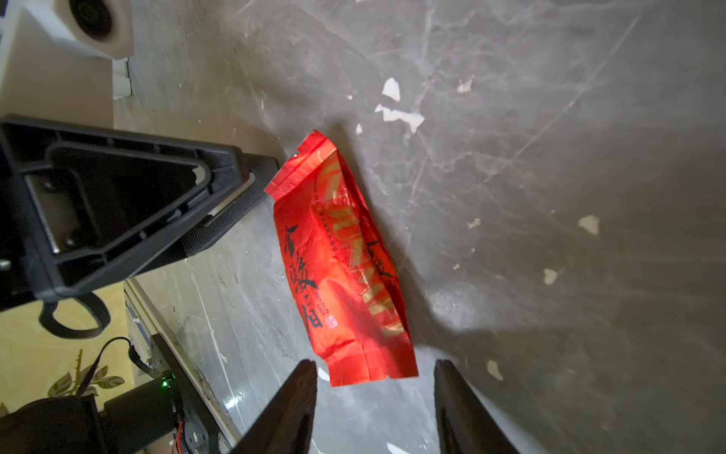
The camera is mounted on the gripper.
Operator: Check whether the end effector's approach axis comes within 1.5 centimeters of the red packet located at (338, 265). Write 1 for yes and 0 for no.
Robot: 0
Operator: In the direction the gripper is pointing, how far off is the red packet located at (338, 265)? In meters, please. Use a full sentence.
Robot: For the fingertips to be even with the red packet located at (338, 265), the arm must advance 0.032 meters.
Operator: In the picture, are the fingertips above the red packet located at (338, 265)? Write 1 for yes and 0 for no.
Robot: 0.
